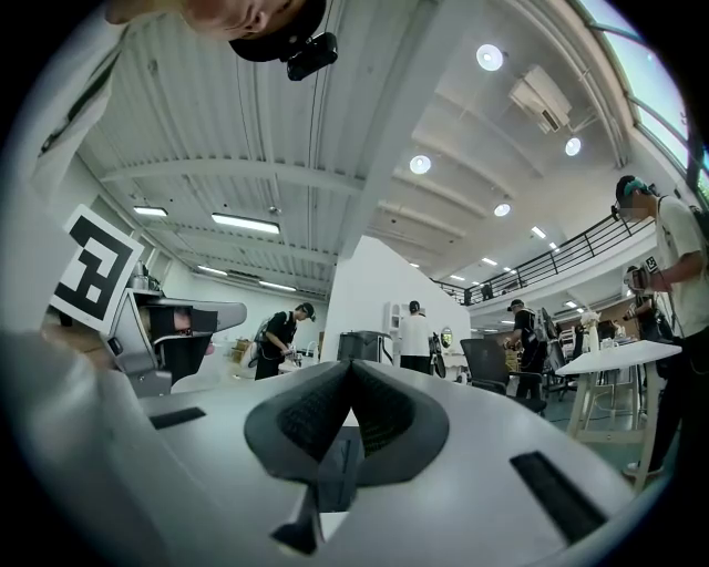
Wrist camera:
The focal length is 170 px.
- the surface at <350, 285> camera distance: 10.8 ft
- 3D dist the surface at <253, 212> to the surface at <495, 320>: 28.5 ft
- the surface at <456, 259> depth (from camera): 22.6 ft
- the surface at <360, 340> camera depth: 7.2 ft
